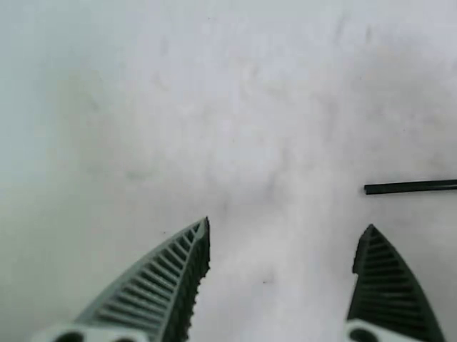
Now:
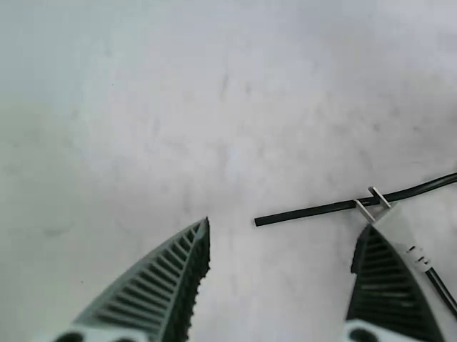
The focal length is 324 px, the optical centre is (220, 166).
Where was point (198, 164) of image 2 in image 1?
[302, 120]
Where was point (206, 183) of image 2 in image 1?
[309, 143]
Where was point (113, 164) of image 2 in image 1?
[202, 110]
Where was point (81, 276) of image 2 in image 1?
[158, 230]
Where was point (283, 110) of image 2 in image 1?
[415, 64]
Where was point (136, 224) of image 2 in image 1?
[223, 180]
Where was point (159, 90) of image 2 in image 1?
[263, 28]
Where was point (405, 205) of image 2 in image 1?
out of view
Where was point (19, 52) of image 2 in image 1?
out of view
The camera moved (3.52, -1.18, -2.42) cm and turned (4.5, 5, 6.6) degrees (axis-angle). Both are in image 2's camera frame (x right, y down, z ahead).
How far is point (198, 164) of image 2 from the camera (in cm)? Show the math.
In image 1: (302, 120)
Lens distortion: small
With the camera's turn undone = (302, 120) rotated by (-4.5, -5, -6.6) degrees = (268, 139)
Disparity in x = 268 - 198 = 70 px
Pixels from centre = 268 - 220 = 48 px
Depth = (focal length * move right - pixels from centre * move ahead) / disparity = (324 * 3.52 - 48 * (-2.42)) / 70 = (1140.48 - (-116.16)) / 70 = 1256.64 / 70 = 18.0 cm
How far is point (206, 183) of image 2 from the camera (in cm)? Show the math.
In image 1: (309, 143)
Lens distortion: small
With the camera's turn undone = (309, 143) rotated by (-4.5, -5, -6.6) degrees = (277, 160)
Disparity in x = 277 - 206 = 71 px
Pixels from centre = 277 - 220 = 57 px
Depth = (focal length * move right - pixels from centre * move ahead) / disparity = (324 * 3.52 - 57 * (-2.42)) / 71 = (1140.48 - (-137.94)) / 71 = 1278.42 / 71 = 18.0 cm
